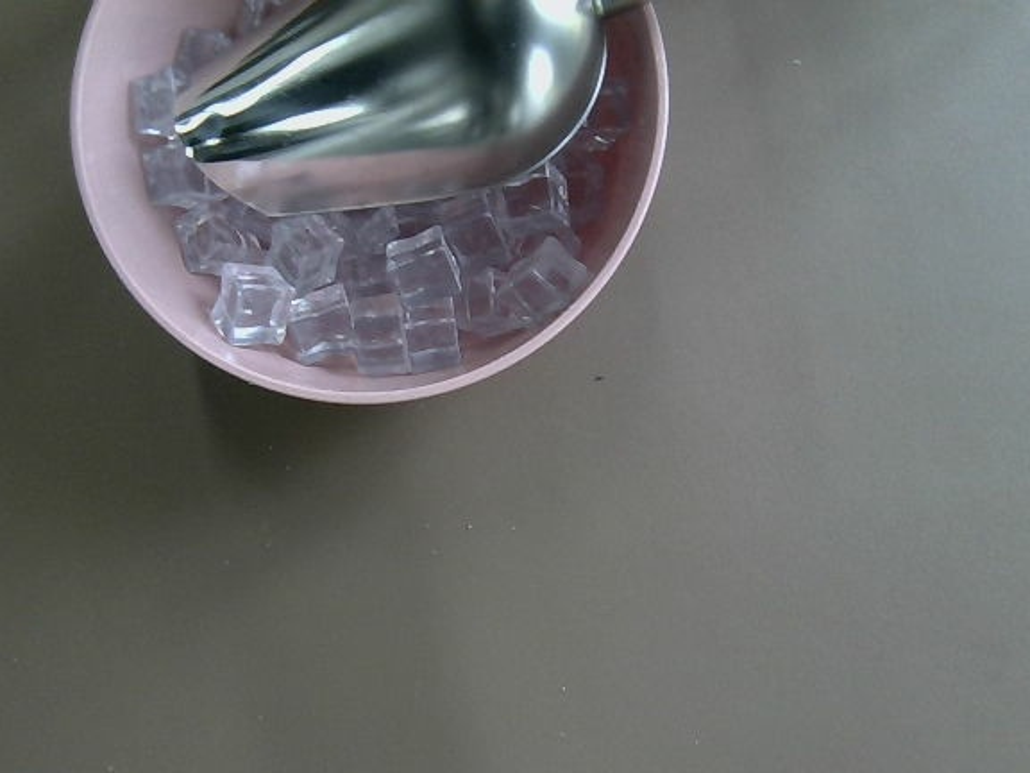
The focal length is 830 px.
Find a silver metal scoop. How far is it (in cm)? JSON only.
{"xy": [385, 81], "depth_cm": 25.8}
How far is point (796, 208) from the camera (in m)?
0.353
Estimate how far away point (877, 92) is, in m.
0.354
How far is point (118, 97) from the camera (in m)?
0.292
